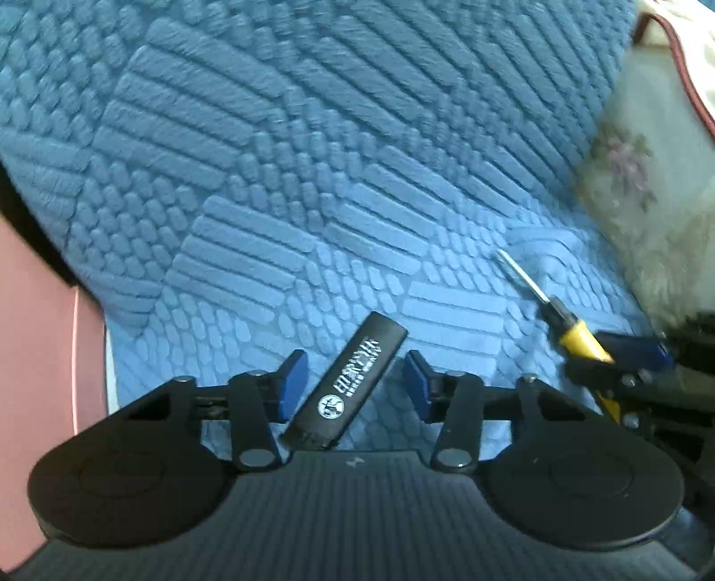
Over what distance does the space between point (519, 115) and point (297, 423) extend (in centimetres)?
20.6

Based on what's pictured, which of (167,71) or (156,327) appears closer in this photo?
(167,71)

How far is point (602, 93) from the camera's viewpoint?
16.0 cm

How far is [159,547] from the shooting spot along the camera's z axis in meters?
0.034

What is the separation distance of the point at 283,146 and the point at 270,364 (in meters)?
0.107

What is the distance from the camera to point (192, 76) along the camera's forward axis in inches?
4.12

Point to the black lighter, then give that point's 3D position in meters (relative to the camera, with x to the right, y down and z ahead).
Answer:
(349, 380), at (-0.002, 0.045, 0.155)

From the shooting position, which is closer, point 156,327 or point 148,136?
point 148,136

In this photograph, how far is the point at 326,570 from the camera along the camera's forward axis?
0.116ft

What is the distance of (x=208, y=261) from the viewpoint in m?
0.165

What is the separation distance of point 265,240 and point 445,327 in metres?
0.107

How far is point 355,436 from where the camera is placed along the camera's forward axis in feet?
0.493

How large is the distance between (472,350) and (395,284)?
0.057 meters

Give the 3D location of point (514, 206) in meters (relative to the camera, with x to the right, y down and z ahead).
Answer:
(0.117, -0.057, 0.224)

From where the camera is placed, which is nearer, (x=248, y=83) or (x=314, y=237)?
(x=248, y=83)

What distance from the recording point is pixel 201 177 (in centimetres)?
13.8

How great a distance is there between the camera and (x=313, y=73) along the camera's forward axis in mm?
123

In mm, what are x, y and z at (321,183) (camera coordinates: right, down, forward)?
(-16, -51, 167)

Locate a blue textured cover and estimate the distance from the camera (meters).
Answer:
(313, 157), 0.156 meters
